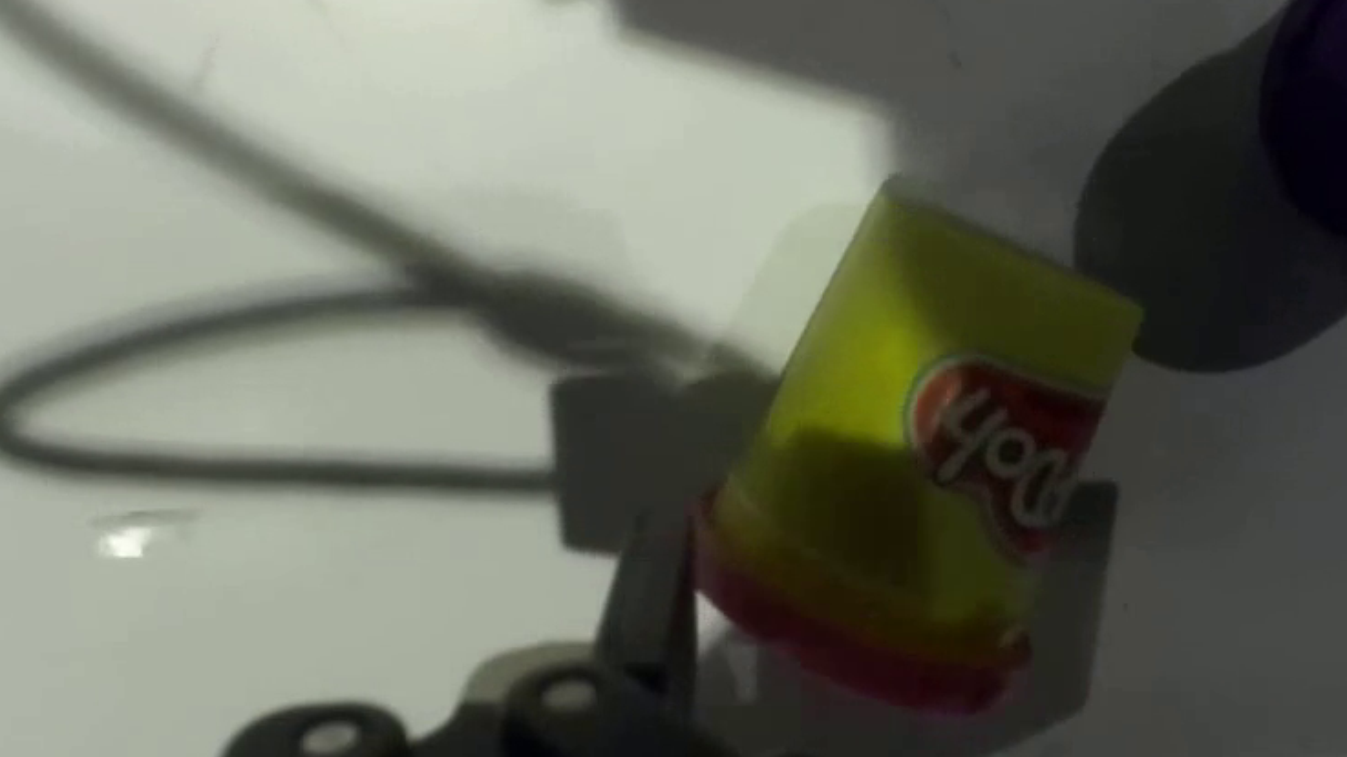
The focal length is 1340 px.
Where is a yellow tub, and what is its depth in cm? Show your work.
Location: (912, 452)
Endpoints: (818, 677), (1024, 246)
Apparent size = √((1024 - 818)² + (677 - 246)²) = 478 px
Physical size ≈ 5.8 cm
Depth = focal length × physical size / apparent size = 1340 × 5.8 / 478 = 16.3 cm
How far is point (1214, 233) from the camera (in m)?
0.20
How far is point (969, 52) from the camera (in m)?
0.19
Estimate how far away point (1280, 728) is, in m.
0.24
